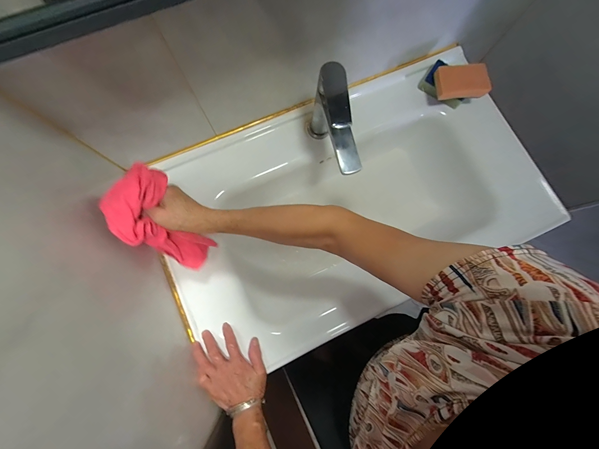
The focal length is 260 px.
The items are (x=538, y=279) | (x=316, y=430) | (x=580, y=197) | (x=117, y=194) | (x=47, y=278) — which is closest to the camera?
(x=538, y=279)

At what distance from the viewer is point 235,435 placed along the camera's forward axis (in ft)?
1.32

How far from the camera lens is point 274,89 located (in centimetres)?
51.6

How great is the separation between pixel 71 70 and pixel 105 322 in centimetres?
33.5

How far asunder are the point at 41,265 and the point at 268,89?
17.70 inches

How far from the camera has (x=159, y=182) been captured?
359 mm

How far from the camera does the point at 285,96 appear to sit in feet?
1.73

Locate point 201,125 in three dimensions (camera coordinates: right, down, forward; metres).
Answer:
(-0.187, -0.188, 0.490)

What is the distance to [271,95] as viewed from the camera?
523 millimetres

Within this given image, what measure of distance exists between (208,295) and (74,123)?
35.3cm

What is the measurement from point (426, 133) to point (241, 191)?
475 mm

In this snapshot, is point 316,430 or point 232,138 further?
point 316,430

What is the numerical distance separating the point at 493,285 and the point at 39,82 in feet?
1.82

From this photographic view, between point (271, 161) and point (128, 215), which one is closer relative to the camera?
point (128, 215)

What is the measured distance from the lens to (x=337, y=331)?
490 millimetres

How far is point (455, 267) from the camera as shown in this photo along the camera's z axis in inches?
8.85

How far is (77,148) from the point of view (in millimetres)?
396

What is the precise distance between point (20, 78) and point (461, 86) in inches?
28.29

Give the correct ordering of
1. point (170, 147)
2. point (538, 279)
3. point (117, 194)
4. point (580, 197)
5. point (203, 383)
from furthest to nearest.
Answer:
point (580, 197) → point (170, 147) → point (203, 383) → point (117, 194) → point (538, 279)

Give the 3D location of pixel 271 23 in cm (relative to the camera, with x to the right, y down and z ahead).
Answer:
(-4.8, -34.8, 44.4)

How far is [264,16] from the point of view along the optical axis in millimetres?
436

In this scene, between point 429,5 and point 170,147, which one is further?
point 429,5

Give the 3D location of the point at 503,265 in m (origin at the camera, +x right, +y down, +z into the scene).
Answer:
(0.162, 0.033, 0.205)
